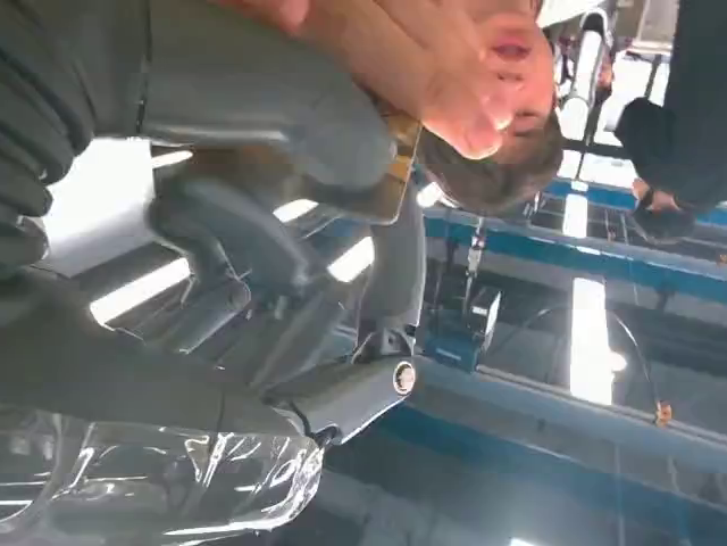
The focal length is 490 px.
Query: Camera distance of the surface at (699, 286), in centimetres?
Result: 235.8 centimetres
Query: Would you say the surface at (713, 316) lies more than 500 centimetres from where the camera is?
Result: no
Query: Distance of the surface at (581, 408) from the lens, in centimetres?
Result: 171.6 centimetres
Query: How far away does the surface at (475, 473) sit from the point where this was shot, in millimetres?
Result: 1786 millimetres
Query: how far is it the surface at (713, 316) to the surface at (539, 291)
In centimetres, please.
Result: 83.0 centimetres
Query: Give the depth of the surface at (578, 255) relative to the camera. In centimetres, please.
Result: 262.3 centimetres
